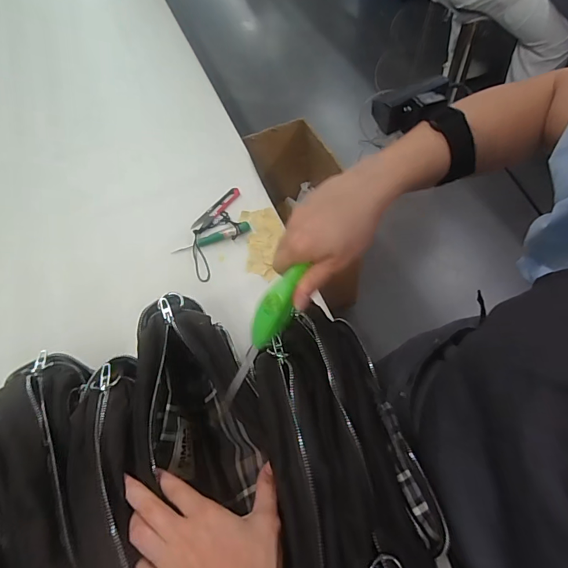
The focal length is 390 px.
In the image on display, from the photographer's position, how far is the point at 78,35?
43.04 inches

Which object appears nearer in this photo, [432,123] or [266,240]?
[432,123]

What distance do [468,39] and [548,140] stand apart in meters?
1.68

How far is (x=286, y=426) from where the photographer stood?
14.05 inches

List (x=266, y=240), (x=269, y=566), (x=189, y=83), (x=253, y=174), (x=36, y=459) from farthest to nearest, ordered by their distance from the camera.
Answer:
(x=189, y=83) → (x=253, y=174) → (x=266, y=240) → (x=36, y=459) → (x=269, y=566)

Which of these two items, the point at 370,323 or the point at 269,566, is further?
the point at 370,323

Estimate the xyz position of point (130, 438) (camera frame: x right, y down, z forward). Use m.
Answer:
(-0.137, 0.138, 0.363)

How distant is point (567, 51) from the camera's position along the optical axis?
147.4 centimetres

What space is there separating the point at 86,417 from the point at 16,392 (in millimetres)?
86

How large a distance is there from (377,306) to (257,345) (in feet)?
4.43

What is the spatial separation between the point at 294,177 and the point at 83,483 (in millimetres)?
1235

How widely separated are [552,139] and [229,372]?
1.206ft

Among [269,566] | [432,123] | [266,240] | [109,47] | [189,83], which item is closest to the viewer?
[269,566]

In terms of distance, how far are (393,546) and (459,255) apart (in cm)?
145.2

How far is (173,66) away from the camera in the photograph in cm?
93.7

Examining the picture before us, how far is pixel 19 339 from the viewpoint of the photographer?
750 millimetres

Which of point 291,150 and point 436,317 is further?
point 436,317

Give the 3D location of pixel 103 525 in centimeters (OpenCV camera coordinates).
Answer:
(-14.8, 19.9, 33.7)

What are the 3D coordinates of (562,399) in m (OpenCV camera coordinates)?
(0.169, 0.069, 0.236)

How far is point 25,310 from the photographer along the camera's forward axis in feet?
2.51

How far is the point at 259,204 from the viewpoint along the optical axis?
2.269ft

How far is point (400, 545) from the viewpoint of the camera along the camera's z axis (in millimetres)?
321

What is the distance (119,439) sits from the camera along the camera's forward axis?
358 millimetres
